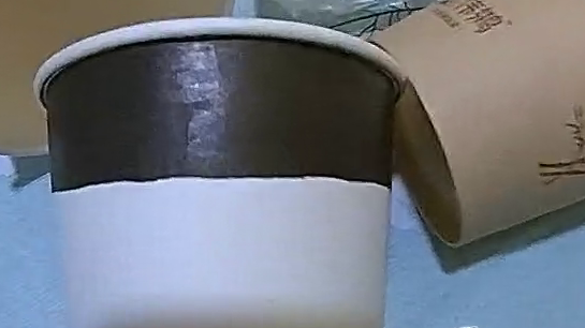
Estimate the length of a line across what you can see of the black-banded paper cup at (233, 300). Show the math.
Actual span ≈ 5.5 cm
Opposite edges: (67, 300), (383, 300)
Span in pixels = 383 - 67 = 316 px
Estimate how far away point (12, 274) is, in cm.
16.5
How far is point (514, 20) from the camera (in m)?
0.122
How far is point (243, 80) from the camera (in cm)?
10.2
